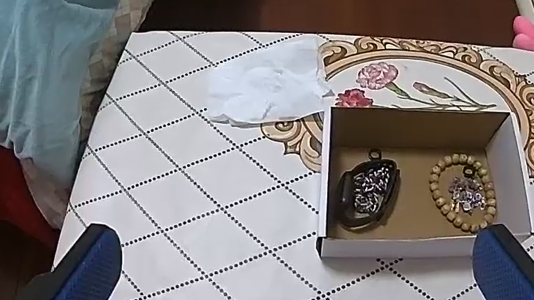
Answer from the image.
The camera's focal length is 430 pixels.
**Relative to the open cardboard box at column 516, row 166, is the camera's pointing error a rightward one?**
no

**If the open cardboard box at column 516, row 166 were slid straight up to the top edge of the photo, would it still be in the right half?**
yes

